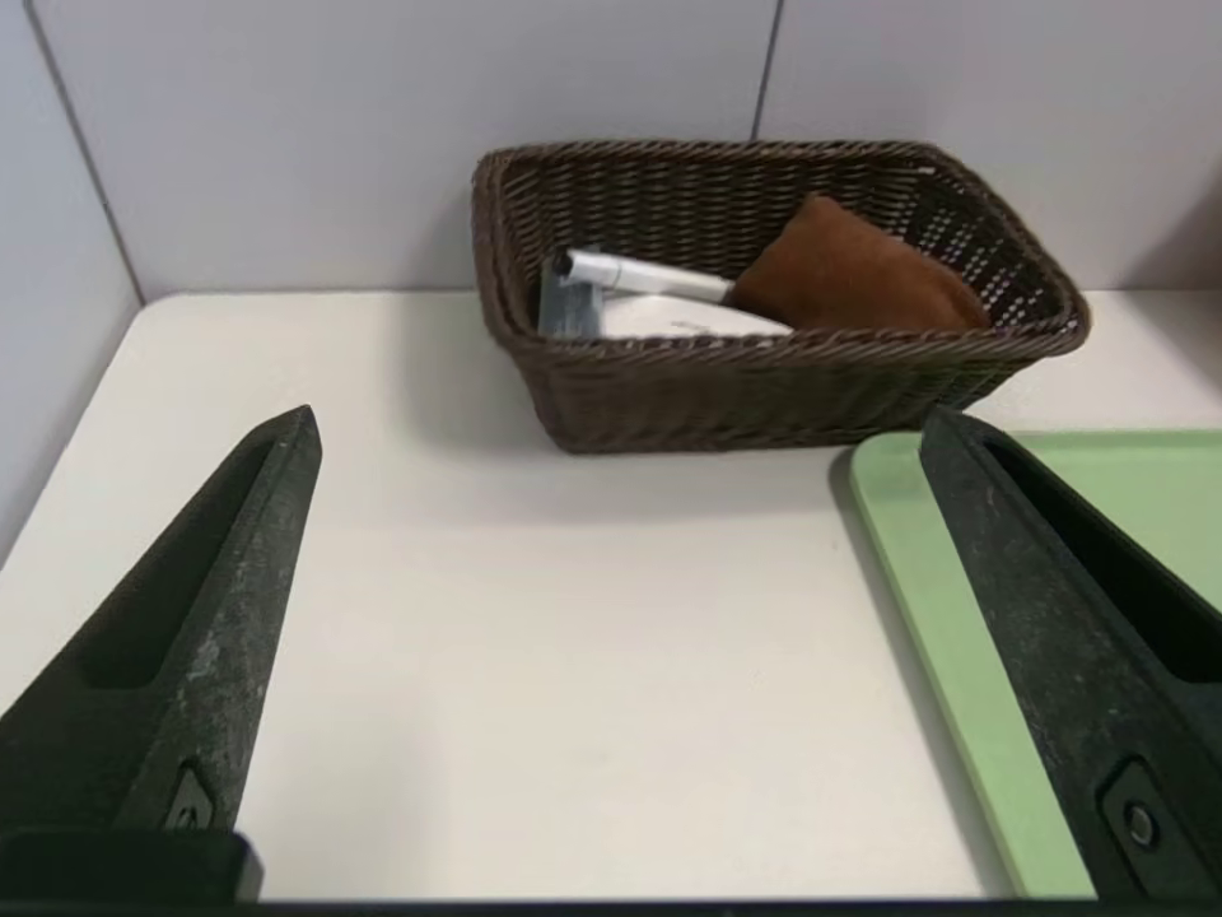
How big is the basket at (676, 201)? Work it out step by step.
Actual span ≈ 29.0 cm
Opposite edges: (481, 296), (1080, 296)
Span in pixels = 1080 − 481 = 599 px
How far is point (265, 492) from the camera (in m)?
0.10
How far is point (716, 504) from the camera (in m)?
0.43
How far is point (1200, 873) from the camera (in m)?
0.07
